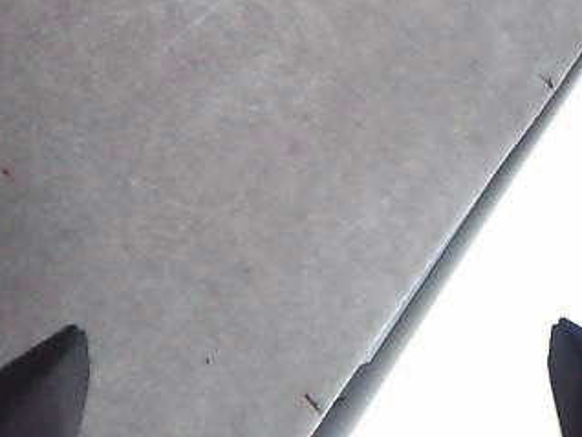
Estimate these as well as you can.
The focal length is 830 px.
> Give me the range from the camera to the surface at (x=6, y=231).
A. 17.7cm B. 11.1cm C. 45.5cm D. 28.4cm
D
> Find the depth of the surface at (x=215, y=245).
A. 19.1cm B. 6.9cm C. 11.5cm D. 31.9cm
D
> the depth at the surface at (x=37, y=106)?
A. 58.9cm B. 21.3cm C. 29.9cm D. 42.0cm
C
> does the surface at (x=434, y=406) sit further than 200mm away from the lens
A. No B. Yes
B
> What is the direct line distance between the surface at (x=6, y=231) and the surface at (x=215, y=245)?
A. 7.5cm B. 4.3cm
A
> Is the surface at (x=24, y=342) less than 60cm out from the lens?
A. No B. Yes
B
